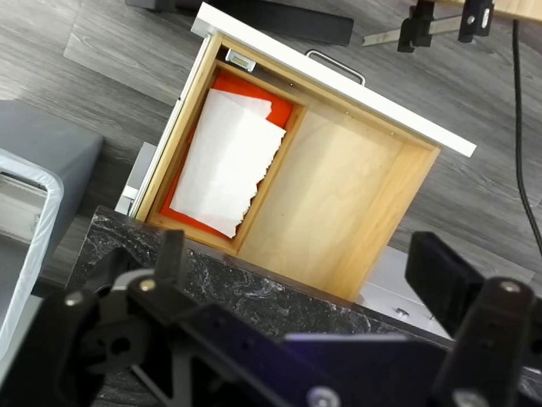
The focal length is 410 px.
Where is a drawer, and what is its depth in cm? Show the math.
Location: (360, 147)
Opposite edges: (172, 111), (396, 227)
Span in the image = sqrt((396 - 172)^2 + (227 - 111)^2) = 252 px
Physical span ≈ 39.1 cm
Depth = focal length * physical span / span in the image = 410 * 39.1 / 252 = 63.6 cm
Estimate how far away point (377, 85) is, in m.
1.397
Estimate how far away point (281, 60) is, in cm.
54.1
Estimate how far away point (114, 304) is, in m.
0.114
